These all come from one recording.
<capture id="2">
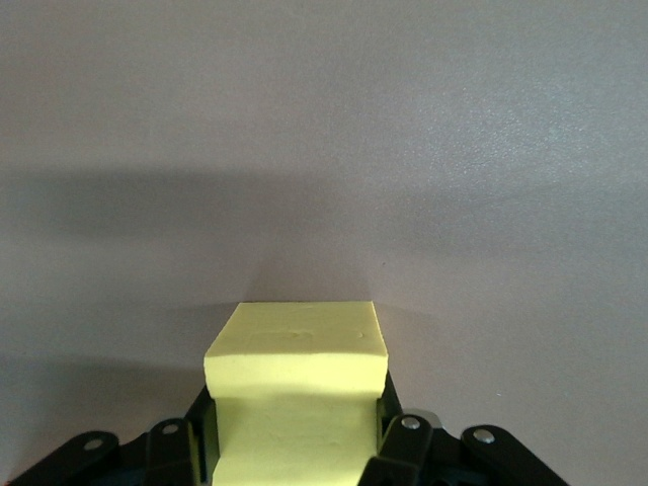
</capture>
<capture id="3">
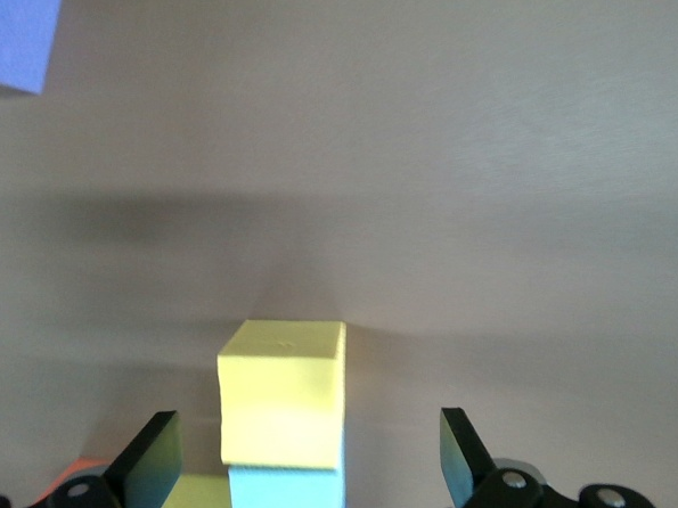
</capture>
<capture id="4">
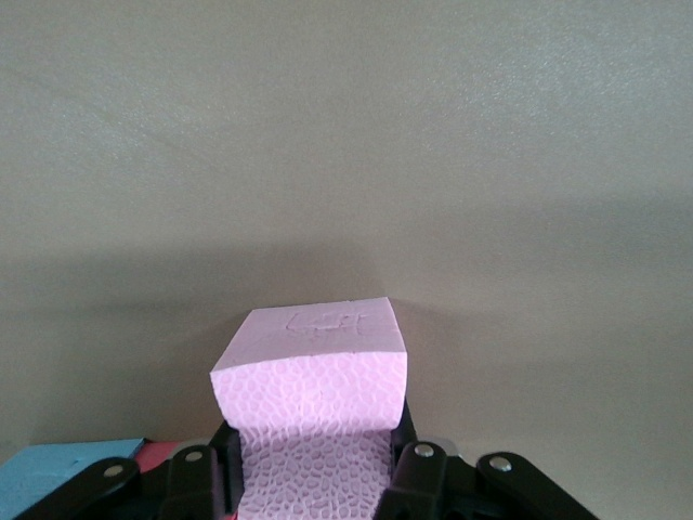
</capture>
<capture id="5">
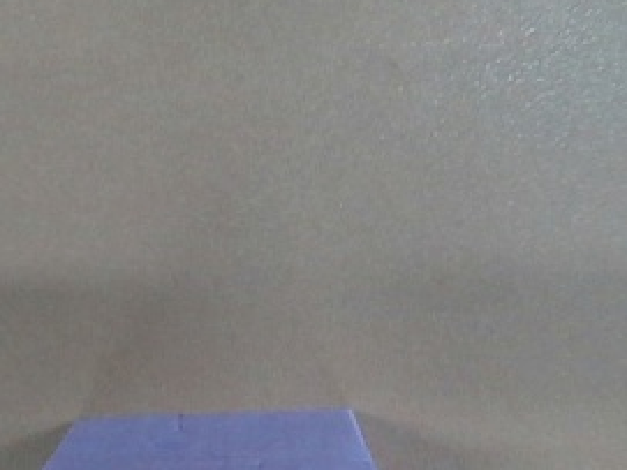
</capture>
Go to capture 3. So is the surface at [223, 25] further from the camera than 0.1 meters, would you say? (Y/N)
Y

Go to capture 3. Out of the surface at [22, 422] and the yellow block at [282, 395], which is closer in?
the yellow block at [282, 395]

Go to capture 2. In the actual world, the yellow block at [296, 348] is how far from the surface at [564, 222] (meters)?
0.133 meters

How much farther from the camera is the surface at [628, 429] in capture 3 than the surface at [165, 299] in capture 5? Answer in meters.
0.083 meters

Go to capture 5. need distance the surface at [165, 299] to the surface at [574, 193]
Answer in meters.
0.091 meters

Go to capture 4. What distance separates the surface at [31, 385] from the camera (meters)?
0.203 meters

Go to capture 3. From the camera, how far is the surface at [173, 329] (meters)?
0.282 meters

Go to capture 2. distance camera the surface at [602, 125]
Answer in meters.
0.167 meters

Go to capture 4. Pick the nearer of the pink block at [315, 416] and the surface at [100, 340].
the pink block at [315, 416]

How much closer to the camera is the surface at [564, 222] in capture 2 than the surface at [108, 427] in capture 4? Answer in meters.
0.030 meters

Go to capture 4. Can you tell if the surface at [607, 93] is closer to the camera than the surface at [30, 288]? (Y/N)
Y

